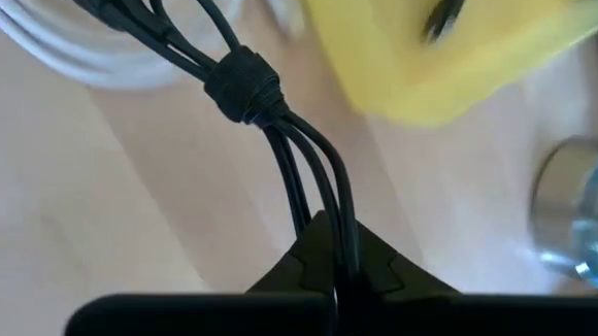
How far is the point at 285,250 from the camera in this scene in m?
0.216

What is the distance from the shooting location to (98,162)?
18.0cm

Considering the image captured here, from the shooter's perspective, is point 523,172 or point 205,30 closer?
point 205,30

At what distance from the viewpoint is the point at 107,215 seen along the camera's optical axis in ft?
0.601

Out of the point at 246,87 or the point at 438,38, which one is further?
the point at 438,38

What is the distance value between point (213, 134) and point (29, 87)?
9.3cm

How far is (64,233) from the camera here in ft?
0.581

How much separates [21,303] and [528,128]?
14.43 inches

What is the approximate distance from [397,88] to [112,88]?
6.91 inches

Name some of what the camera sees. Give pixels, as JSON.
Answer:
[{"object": "bundled black cable", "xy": [244, 86]}]

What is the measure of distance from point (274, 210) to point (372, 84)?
10.2 centimetres

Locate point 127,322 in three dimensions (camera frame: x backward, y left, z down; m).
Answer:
(-0.034, 0.018, 0.016)

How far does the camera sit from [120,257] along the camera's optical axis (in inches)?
7.33

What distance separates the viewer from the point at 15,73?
0.546 ft

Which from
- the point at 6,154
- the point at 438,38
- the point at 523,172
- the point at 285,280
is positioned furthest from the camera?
the point at 523,172

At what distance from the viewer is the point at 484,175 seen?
26.5 centimetres

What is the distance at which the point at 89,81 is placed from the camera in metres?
0.176

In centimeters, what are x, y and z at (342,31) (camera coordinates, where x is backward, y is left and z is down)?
(-21.0, -2.8, -8.6)
